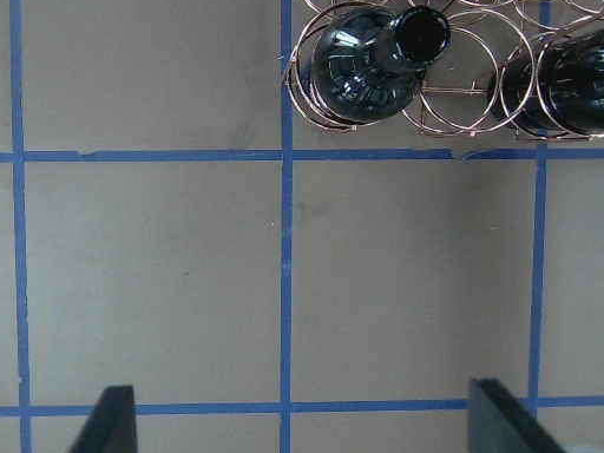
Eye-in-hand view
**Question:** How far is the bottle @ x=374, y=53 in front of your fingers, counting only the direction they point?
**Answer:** Something like 5.5 in.

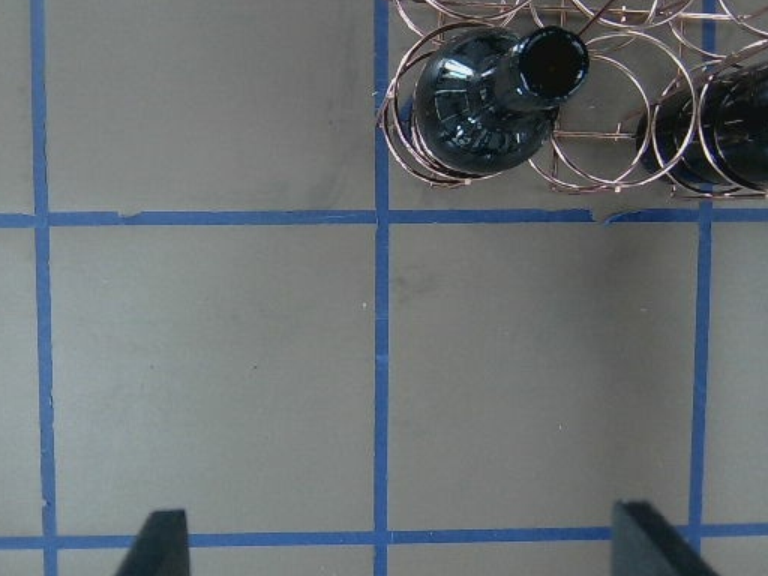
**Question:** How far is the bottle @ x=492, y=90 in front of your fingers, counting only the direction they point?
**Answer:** Something like 5.6 in.

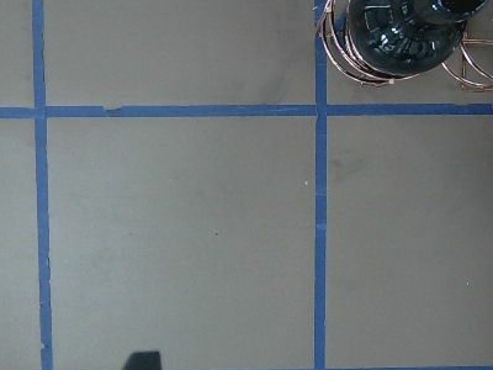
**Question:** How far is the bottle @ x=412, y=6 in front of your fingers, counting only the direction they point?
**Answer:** Something like 5.6 in.

